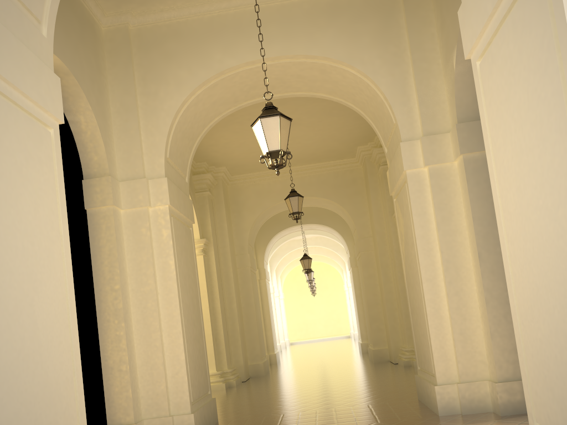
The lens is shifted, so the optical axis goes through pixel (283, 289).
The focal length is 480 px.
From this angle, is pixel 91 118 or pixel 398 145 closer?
pixel 91 118

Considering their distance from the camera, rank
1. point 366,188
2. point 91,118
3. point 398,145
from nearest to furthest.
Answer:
point 91,118
point 398,145
point 366,188

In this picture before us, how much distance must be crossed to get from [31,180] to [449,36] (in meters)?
5.70

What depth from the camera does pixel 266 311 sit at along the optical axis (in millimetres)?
20233

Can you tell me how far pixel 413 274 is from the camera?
7.56 meters

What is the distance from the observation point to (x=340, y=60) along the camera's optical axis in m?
7.32

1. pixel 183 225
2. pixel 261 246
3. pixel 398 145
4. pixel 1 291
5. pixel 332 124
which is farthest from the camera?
pixel 261 246

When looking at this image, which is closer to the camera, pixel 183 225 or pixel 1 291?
pixel 1 291

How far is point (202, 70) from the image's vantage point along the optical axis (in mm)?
7480

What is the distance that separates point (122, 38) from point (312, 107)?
16.9 feet

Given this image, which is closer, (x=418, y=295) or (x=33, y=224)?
(x=33, y=224)

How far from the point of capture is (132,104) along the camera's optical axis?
7.43 metres

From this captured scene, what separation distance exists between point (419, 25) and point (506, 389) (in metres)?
5.36

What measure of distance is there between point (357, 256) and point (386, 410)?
31.4ft

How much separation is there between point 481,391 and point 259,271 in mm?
14267

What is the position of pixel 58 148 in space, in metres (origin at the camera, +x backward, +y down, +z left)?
(-4.24, -1.24, 1.97)

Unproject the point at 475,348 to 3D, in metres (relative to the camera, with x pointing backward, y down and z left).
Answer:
(-6.80, 0.82, -2.70)

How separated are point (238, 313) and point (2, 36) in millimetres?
11716

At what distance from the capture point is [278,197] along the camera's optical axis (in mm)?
15915

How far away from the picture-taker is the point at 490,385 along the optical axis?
665 centimetres

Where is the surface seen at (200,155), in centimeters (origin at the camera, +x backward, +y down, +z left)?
(-1375, -380, 235)

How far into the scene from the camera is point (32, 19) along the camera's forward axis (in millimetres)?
4097

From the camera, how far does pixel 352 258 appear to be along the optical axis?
2007 centimetres
